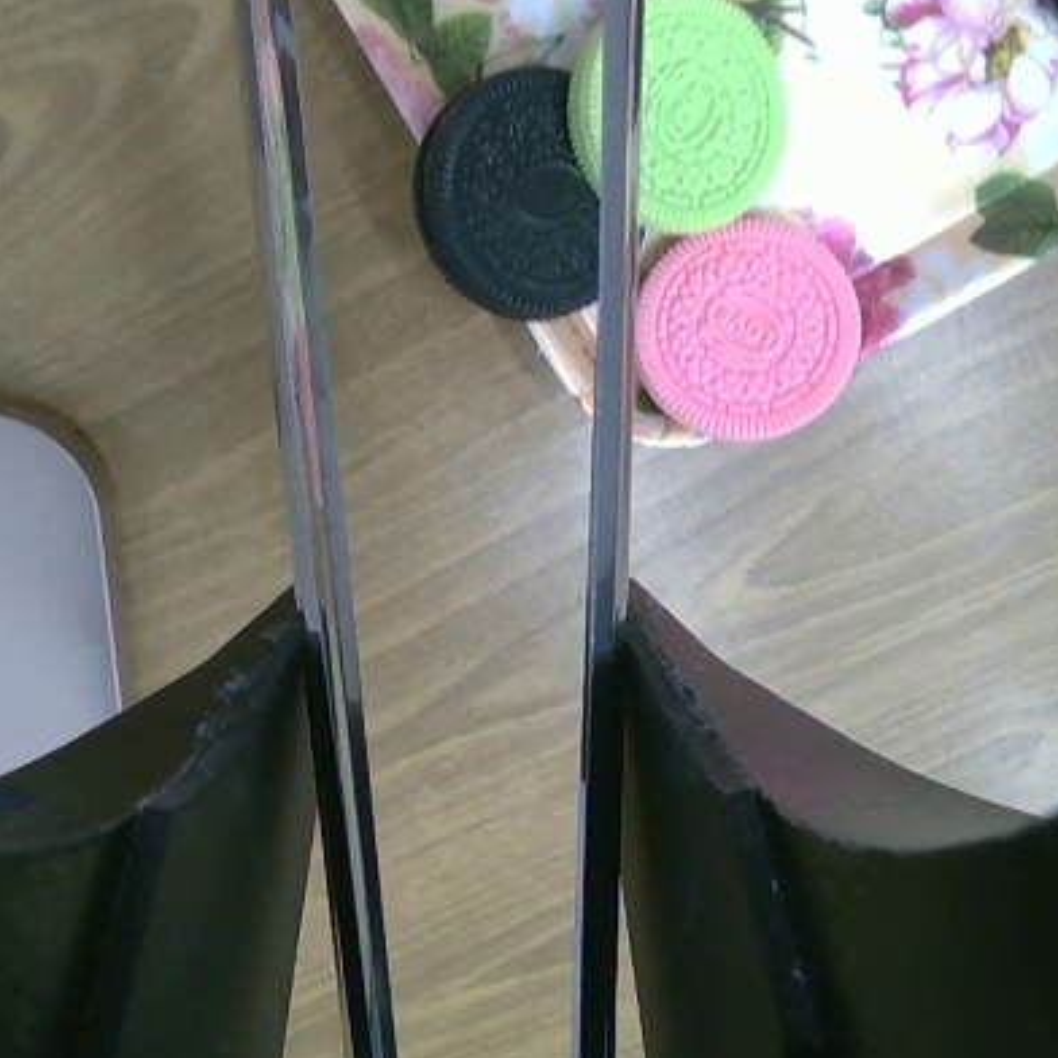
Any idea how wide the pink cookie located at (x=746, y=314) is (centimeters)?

4.3 cm

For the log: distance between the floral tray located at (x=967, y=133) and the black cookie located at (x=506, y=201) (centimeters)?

10.0 cm

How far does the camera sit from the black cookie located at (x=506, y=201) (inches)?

7.5 in

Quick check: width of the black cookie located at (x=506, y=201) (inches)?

1.3 in

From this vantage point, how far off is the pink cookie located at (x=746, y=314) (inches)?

8.2 in

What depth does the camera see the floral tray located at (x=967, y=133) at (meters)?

0.214 m

